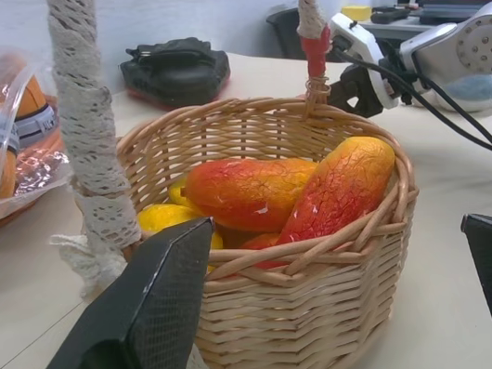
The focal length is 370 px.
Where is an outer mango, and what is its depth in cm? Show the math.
Pixel: (248, 194)
Edges: (251, 160), (251, 230)
Size in the image = 230 - 160 = 70 px
Actual size ≈ 4.5 cm
Distance from the camera = focal length × actual size / size in the image = 370 × 4.5 / 70 = 23.8 cm
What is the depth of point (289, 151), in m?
0.318
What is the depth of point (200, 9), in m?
0.784
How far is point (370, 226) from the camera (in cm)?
15.1
